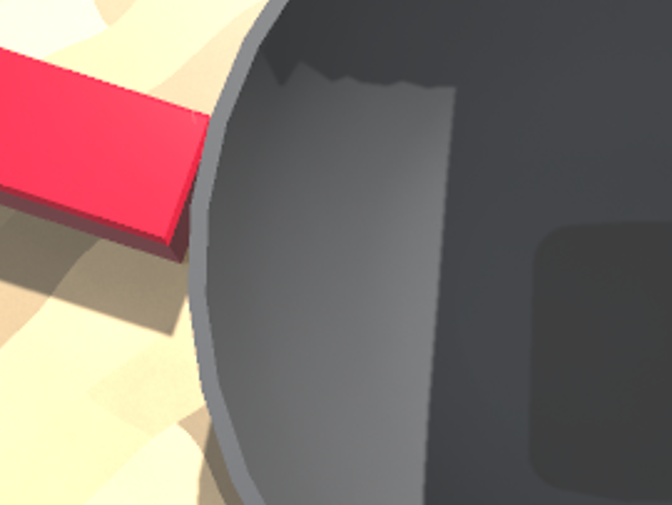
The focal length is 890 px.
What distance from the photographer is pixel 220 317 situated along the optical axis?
15.2cm

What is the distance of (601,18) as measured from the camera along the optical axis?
0.660 ft

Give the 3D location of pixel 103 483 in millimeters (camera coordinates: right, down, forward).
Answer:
(-51, 51, 191)

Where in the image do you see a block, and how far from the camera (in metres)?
(70,150), 0.187 metres

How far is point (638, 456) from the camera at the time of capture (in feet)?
0.625

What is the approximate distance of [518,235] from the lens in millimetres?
201

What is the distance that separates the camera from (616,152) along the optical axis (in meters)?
0.206

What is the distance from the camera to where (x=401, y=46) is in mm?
189

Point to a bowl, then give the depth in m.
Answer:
(625,312), 0.198 m

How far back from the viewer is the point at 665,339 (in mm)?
197

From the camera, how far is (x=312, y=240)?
181 millimetres

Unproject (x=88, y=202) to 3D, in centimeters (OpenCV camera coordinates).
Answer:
(-5.1, -1.0, 18.5)
